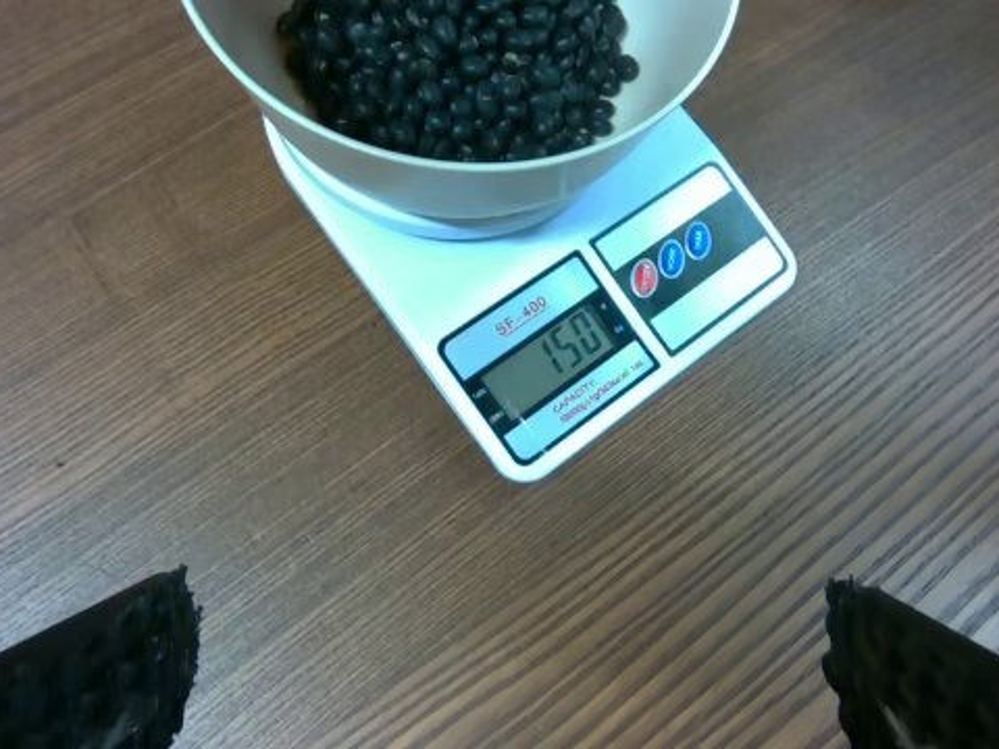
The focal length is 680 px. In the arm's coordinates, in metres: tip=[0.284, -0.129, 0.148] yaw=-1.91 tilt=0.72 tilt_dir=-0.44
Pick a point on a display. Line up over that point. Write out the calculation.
Display: at (573, 344)
Going straight down, the gripper lands at: (486, 578)
Offset right in the image: about 0.029 m
Offset up in the image: about 0.086 m
Image right, in the arm's axes = (cos(yaw), sin(yaw)) = (cos(-1.91), sin(-1.91)) = (-0.333, -0.943)
Image up, in the arm's axes = (-sin(yaw), cos(yaw)) = (0.943, -0.333)
Move = offset right * image right + offset up * image up = 0.029 * (-0.333, -0.943) + 0.086 * (0.943, -0.333) = (0.071, -0.056) m
Goal = tip + move = (0.284, -0.129) + (0.071, -0.056) = (0.355, -0.185) m
Length of the move = sqrt(0.071^2 + (-0.056)^2) = 0.090 m
Already lined up (within 0.02 m)? 0.090 >= 0.02, so no
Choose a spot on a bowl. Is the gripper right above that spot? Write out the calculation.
Bowl: at (679, 32)
Going straight down, the gripper lands at: (486, 578)
Offset right in the image: about 0.056 m
Offset up in the image: about 0.175 m
Image right, in the arm's axes = (cos(yaw), sin(yaw)) = (cos(-1.91), sin(-1.91)) = (-0.333, -0.943)
Image up, in the arm's axes = (-sin(yaw), cos(yaw)) = (0.943, -0.333)
Move = offset right * image right + offset up * image up = 0.056 * (-0.333, -0.943) + 0.175 * (0.943, -0.333) = (0.146, -0.111) m
Goal = tip + move = (0.284, -0.129) + (0.146, -0.111) = (0.430, -0.240) m
Length of the move = sqrt(0.146^2 + (-0.111)^2) = 0.183 m
Lined up (within 0.02 m)? 0.183 >= 0.02, so no
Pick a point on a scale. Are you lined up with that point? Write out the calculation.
Scale: at (554, 308)
Going straight down, the gripper lands at: (486, 578)
Offset right in the image: about 0.023 m
Offset up in the image: about 0.098 m
Image right, in the arm's axes = (cos(yaw), sin(yaw)) = (cos(-1.91), sin(-1.91)) = (-0.333, -0.943)
Image up, in the arm's axes = (-sin(yaw), cos(yaw)) = (0.943, -0.333)
Move = offset right * image right + offset up * image up = 0.023 * (-0.333, -0.943) + 0.098 * (0.943, -0.333) = (0.085, -0.054) m
Goal = tip + move = (0.284, -0.129) + (0.085, -0.054) = (0.369, -0.183) m
Length of the move = sqrt(0.085^2 + (-0.054)^2) = 0.101 m
Lined up (within 0.02 m)? 0.101 >= 0.02, so no
